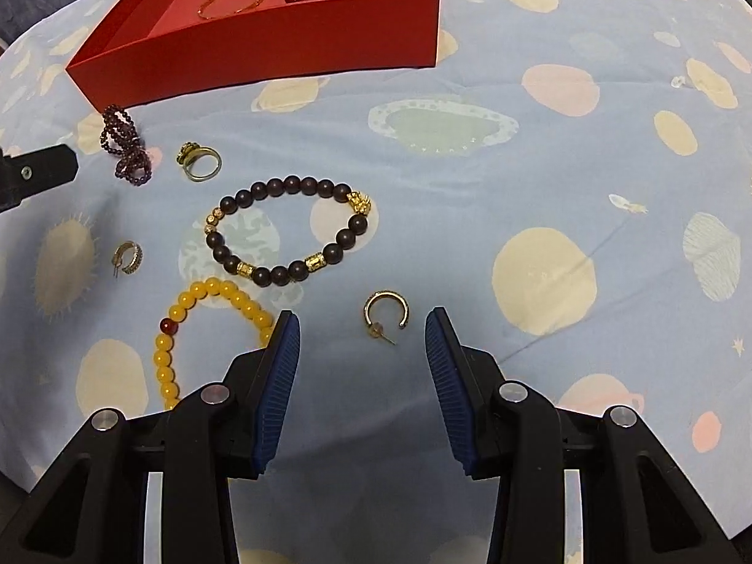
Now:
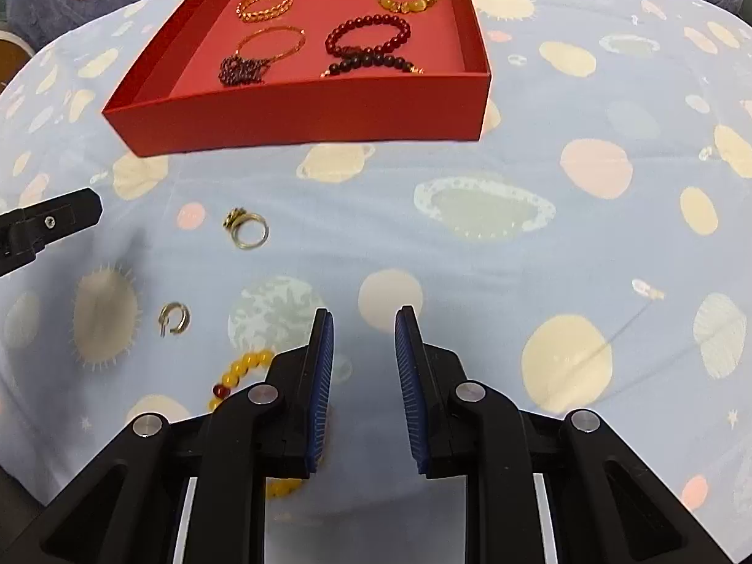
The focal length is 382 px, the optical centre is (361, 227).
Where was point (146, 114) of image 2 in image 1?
[109, 64]
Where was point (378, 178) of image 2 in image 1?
[332, 105]
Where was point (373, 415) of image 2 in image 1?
[327, 342]
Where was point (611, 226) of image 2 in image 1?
[581, 141]
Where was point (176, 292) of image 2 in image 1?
[130, 233]
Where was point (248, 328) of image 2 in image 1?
[198, 259]
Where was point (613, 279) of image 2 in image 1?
[587, 192]
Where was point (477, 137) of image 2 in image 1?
[433, 63]
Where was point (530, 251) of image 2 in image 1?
[493, 164]
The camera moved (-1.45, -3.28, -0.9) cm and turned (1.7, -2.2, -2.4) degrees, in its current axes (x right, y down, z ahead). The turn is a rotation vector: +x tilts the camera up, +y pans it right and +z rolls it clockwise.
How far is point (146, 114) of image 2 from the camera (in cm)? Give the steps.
Same point in image 1: (109, 64)
Lens distortion: too large to triangulate
Depth ≈ 20.4 cm
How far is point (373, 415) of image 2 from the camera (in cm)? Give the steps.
Same point in image 1: (327, 342)
Lens distortion: too large to triangulate
Depth ≈ 14.9 cm
